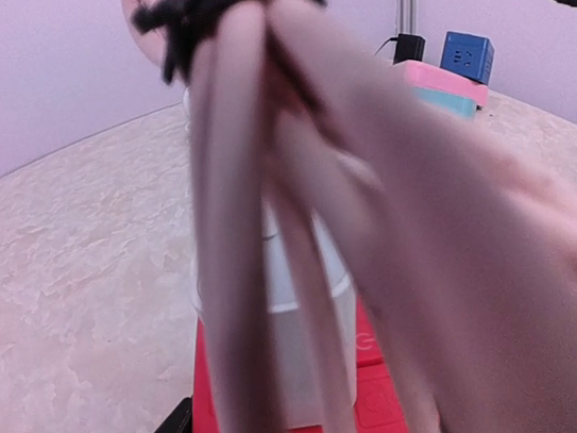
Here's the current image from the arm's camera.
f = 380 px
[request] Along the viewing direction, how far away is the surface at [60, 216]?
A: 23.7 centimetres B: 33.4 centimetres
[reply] B
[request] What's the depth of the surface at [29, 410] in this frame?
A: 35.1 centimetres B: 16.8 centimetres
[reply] B
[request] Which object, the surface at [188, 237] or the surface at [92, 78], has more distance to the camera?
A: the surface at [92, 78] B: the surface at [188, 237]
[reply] A
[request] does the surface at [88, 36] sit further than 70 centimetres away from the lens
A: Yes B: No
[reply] B
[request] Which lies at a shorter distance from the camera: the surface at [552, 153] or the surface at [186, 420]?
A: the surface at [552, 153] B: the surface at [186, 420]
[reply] B
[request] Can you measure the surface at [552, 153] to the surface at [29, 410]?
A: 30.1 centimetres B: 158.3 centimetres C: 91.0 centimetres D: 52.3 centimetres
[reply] D
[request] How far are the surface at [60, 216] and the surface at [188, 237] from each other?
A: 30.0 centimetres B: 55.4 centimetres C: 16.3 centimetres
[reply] C
